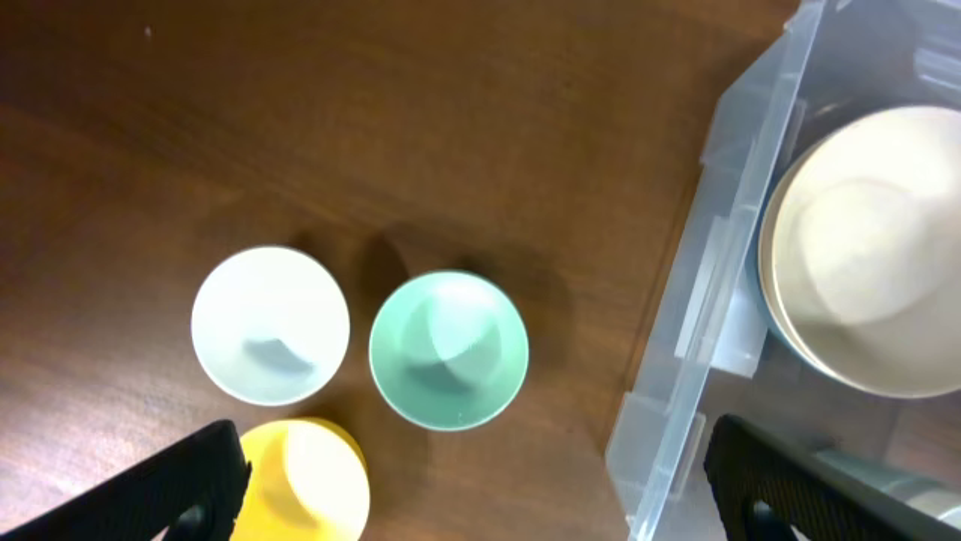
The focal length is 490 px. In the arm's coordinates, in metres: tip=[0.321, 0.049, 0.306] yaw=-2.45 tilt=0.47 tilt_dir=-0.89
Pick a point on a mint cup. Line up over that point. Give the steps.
Mint cup: pixel (448, 335)
Going straight down, the gripper lands at: (477, 318)
Gap right in the image: about -0.024 m
Gap up in the image: about -0.015 m
Image right, in the arm's axes = (cos(yaw), sin(yaw)) = (cos(-2.45), sin(-2.45)) = (-0.770, -0.638)
Image up, in the arm's axes = (-sin(yaw), cos(yaw)) = (0.638, -0.770)
Move = gap right * image right + gap up * image up = -0.024 * (-0.770, -0.638) + (-0.015) * (0.638, -0.770) = (0.009, 0.027) m
New position = tip + move = (0.321, 0.049) + (0.009, 0.027) = (0.330, 0.076) m
Distance to move = sqrt(0.009^2 + 0.027^2) = 0.028 m
Lined up already (within 0.02 m)? 0.028 >= 0.02, so no
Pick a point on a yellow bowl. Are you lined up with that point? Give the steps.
Yellow bowl: pixel (308, 489)
Going straight down, the gripper lands at: (477, 318)
Gap right in the image: about -0.142 m
Gap up in the image: about -0.148 m
Image right, in the arm's axes = (cos(yaw), sin(yaw)) = (cos(-2.45), sin(-2.45)) = (-0.770, -0.638)
Image up, in the arm's axes = (-sin(yaw), cos(yaw)) = (0.638, -0.770)
Move = gap right * image right + gap up * image up = -0.142 * (-0.770, -0.638) + (-0.148) * (0.638, -0.770) = (0.015, 0.205) m
New position = tip + move = (0.321, 0.049) + (0.015, 0.205) = (0.336, 0.254) m
Distance to move = sqrt(0.015^2 + 0.205^2) = 0.206 m
Lined up (within 0.02 m)? 0.206 >= 0.02, so no
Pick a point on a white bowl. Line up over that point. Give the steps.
White bowl: pixel (272, 320)
Going straight down, the gripper lands at: (477, 318)
Gap right in the image: about -0.174 m
Gap up in the image: about -0.004 m
Image right, in the arm's axes = (cos(yaw), sin(yaw)) = (cos(-2.45), sin(-2.45)) = (-0.770, -0.638)
Image up, in the arm's axes = (-sin(yaw), cos(yaw)) = (0.638, -0.770)
Move = gap right * image right + gap up * image up = -0.174 * (-0.770, -0.638) + (-0.004) * (0.638, -0.770) = (0.131, 0.114) m
New position = tip + move = (0.321, 0.049) + (0.131, 0.114) = (0.452, 0.163) m
Distance to move = sqrt(0.131^2 + 0.114^2) = 0.174 m
Lined up already (within 0.02 m)? 0.174 >= 0.02, so no
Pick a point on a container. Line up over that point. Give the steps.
Container: pixel (862, 59)
Going straight down, the gripper lands at: (477, 318)
Gap right in the image: about 0.272 m
Gap up in the image: about 0.193 m
Image right, in the arm's axes = (cos(yaw), sin(yaw)) = (cos(-2.45), sin(-2.45)) = (-0.770, -0.638)
Image up, in the arm's axes = (-sin(yaw), cos(yaw)) = (0.638, -0.770)
Move = gap right * image right + gap up * image up = 0.272 * (-0.770, -0.638) + 0.193 * (0.638, -0.770) = (-0.086, -0.322) m
New position = tip + move = (0.321, 0.049) + (-0.086, -0.322) = (0.235, -0.273) m
Distance to move = sqrt((-0.086)^2 + (-0.322)^2) = 0.333 m
Lined up already (within 0.02 m)? 0.333 >= 0.02, so no
